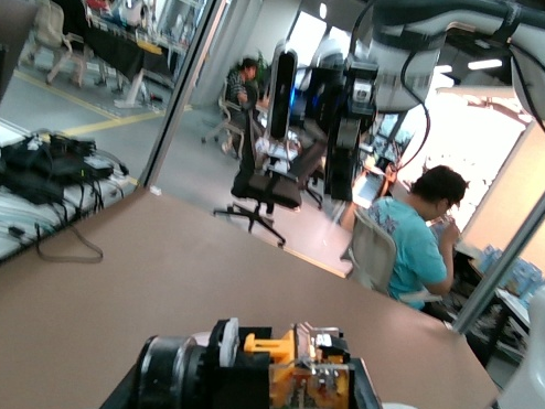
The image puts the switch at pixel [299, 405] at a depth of 131 mm.
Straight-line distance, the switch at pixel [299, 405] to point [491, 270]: 1621 mm.
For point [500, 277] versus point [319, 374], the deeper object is point [500, 277].
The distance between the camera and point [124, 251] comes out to 1020 mm.
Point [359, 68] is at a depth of 463 mm.
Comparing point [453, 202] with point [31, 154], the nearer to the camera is point [31, 154].
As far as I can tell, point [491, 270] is 1536 mm from the camera.
